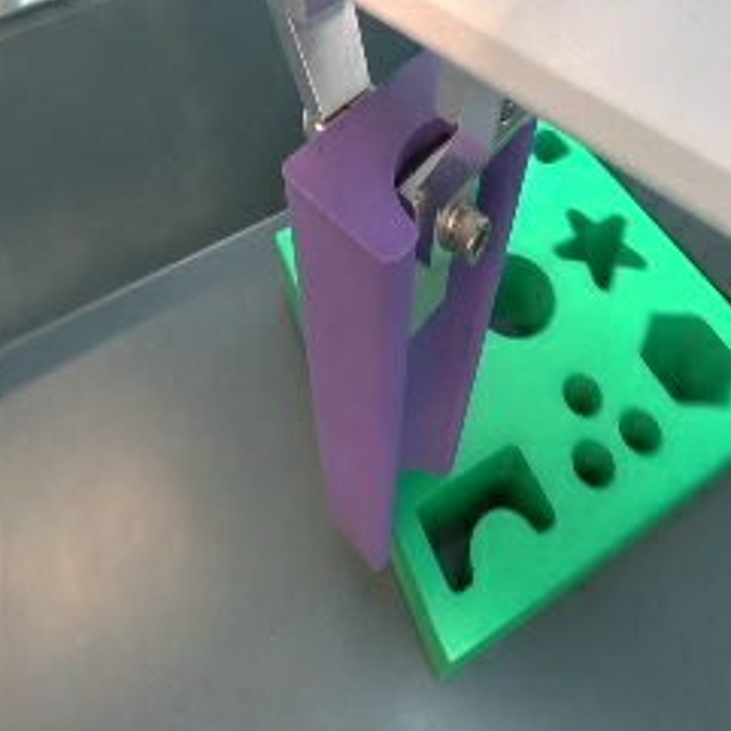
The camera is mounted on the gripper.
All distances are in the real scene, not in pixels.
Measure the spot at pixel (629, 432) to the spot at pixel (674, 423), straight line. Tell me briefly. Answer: Best guess: 23 mm.
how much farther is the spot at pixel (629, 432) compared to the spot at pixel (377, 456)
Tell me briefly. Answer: 114 mm.
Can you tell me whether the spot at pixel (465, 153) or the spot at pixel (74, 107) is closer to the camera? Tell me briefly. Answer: The spot at pixel (465, 153) is closer.
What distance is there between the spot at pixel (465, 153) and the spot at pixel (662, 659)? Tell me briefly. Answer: About 249 mm apart.
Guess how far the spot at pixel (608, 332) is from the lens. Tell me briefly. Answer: The camera is 283 mm from the spot at pixel (608, 332).
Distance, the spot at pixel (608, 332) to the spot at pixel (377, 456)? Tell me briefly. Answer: About 193 mm apart.
